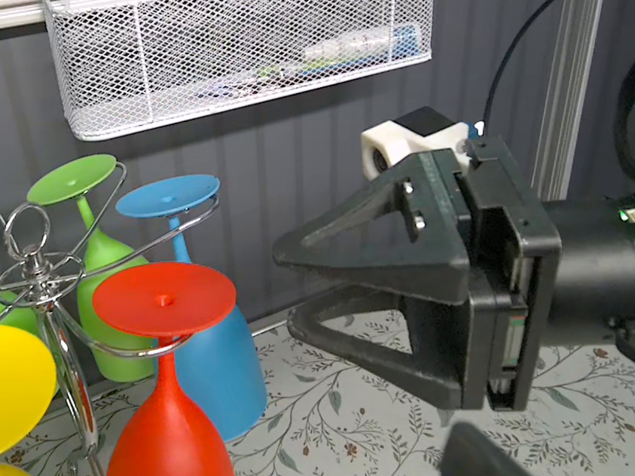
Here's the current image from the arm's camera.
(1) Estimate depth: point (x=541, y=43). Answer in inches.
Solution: It's 34.2 inches away.
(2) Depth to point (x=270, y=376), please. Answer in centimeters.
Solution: Somewhere near 67.9 centimeters.
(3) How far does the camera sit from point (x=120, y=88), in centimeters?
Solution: That's 39.6 centimeters.
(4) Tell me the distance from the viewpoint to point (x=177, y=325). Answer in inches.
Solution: Close to 9.5 inches.
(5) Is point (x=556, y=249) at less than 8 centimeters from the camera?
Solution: no
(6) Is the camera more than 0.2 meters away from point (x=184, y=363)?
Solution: yes
